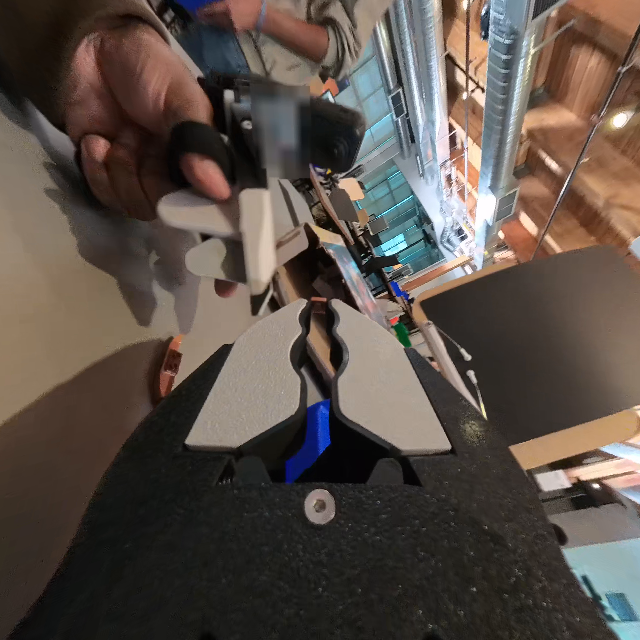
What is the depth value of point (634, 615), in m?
3.893 m
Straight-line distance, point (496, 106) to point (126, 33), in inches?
152.2 in
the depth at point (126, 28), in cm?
15.7 cm
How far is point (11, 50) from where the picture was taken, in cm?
14.9 cm
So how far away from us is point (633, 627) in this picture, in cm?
388.9 cm
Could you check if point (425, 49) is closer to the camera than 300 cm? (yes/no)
no
